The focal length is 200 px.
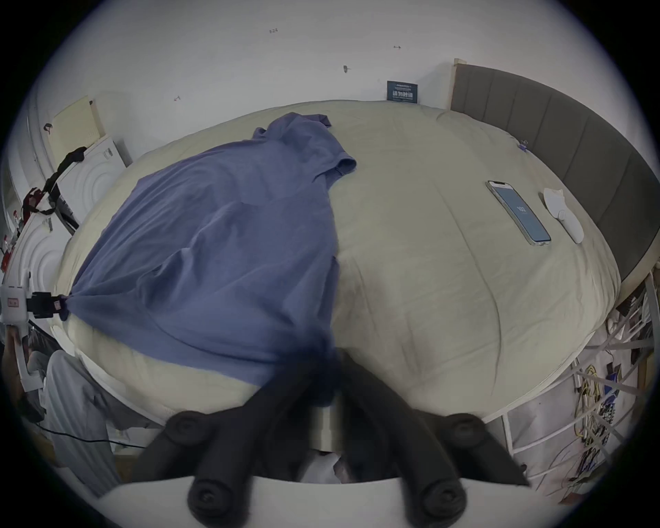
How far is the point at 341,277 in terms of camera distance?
166 mm

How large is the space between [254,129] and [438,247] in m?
0.60

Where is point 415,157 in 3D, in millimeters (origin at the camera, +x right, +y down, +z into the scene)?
(149, -186, 288)

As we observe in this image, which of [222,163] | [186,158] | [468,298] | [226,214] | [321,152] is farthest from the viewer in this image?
[186,158]

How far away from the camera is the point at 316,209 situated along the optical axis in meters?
0.21

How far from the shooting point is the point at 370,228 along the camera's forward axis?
0.20 metres

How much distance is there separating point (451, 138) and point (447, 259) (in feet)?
1.32

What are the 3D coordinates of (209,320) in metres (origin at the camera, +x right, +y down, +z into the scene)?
(-0.099, 0.046, 0.136)

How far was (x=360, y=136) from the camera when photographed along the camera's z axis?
34.8 centimetres

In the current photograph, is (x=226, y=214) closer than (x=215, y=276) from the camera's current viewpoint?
No

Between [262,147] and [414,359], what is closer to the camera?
[414,359]

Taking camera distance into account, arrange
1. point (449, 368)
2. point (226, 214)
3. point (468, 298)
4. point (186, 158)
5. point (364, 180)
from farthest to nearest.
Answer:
point (186, 158) → point (364, 180) → point (226, 214) → point (468, 298) → point (449, 368)

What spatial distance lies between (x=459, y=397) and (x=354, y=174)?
283mm

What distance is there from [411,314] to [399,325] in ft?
0.05

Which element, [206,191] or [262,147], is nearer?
[206,191]

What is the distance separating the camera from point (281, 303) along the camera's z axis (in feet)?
0.47

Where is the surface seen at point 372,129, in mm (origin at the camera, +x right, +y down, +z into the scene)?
(100, -317, 380)

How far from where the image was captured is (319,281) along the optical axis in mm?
152

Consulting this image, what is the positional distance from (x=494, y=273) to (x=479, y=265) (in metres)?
0.02

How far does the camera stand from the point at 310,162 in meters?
0.27

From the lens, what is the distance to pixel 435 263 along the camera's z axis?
0.551 feet

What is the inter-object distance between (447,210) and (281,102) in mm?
1052

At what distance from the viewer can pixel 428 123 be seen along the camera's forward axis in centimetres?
42.1
